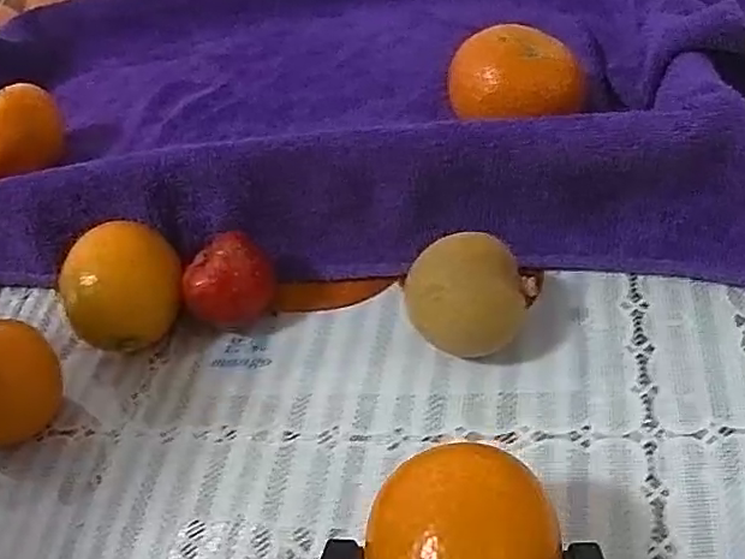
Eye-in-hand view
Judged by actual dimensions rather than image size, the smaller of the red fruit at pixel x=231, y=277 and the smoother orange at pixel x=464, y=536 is the red fruit.
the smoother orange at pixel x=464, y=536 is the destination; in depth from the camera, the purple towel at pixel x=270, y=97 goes closer
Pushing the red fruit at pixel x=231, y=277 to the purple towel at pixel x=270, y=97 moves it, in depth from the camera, farther
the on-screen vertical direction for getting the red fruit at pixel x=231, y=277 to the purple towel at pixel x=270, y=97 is up
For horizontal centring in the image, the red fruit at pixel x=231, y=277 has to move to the right.
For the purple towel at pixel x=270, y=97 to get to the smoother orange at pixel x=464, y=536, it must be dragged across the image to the right.
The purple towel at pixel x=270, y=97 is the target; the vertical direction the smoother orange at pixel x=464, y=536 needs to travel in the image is up.
